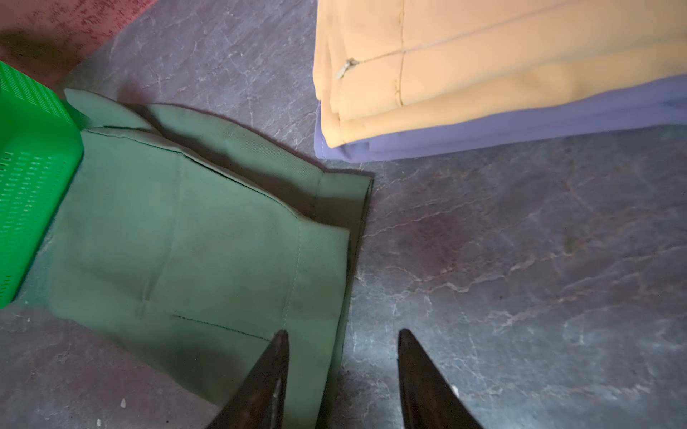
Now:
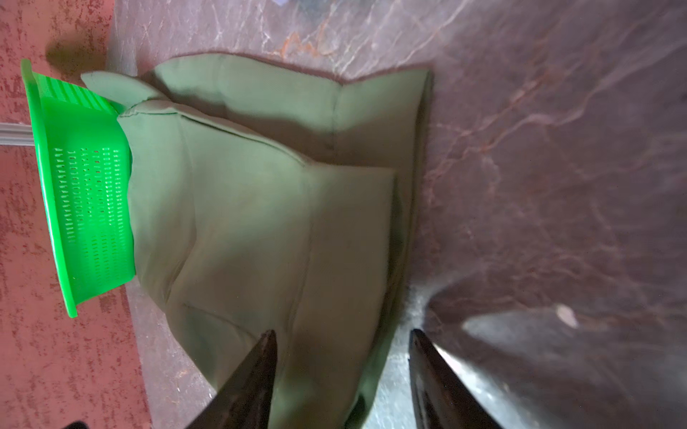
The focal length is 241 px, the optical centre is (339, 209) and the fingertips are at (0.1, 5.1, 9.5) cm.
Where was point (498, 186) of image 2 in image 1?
[430, 313]
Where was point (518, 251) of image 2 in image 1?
[436, 351]
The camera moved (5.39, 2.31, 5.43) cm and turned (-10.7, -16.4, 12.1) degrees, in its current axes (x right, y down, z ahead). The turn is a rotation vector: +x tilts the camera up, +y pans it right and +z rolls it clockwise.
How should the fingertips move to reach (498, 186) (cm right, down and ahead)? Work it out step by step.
Match in image 1: (430, 313)
Lens distortion: small, but non-square pixels can throw off triangulation
Estimated depth ≈ 7.9 cm
Right of the camera = (x - centre x) × depth / focal length = (498 - 339) × 7.9 / 241 = 5.2 cm
Down from the camera = (y - centre y) × depth / focal length = (186 - 209) × 7.9 / 241 = -0.8 cm
Offset = (right, down, depth) - fingertips = (5.2, -0.8, 7.9) - (0.1, 5.1, 9.5) = (5.1, -5.9, -1.6) cm
If I closed now, would that point be between the fingertips? no
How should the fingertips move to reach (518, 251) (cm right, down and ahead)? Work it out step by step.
Match in image 1: (436, 351)
Lens distortion: small, but non-square pixels can throw off triangulation
Estimated depth ≈ 7.7 cm
Right of the camera ≈ 5.8 cm
Down from the camera ≈ 1.2 cm
Offset = (right, down, depth) - fingertips = (5.8, 1.2, 7.7) - (0.1, 5.1, 9.5) = (5.7, -3.9, -1.8) cm
If I closed now, would that point be between the fingertips? no
